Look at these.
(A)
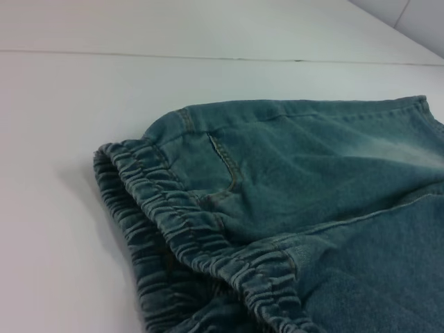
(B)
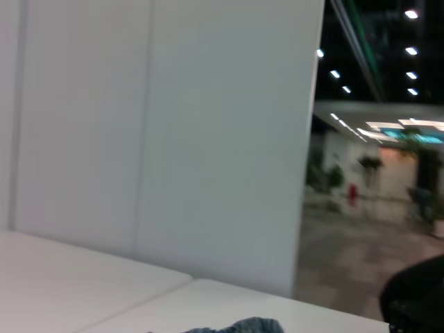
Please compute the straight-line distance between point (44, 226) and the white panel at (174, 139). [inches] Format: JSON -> {"answer_in": 18.6}
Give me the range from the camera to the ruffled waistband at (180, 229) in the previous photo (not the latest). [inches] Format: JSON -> {"answer_in": 11.0}
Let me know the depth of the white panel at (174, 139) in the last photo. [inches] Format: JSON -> {"answer_in": 38.8}
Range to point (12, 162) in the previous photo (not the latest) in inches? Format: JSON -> {"answer_in": 12.0}
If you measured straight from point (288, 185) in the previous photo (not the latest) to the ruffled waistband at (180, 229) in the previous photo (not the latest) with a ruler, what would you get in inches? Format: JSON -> {"answer_in": 4.9}
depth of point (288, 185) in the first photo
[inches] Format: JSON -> {"answer_in": 14.3}
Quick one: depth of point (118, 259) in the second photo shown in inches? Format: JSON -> {"answer_in": 39.5}
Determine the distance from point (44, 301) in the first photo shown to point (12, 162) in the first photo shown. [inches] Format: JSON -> {"answer_in": 4.6}
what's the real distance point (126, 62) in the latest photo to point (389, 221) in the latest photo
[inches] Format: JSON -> {"answer_in": 223.4}
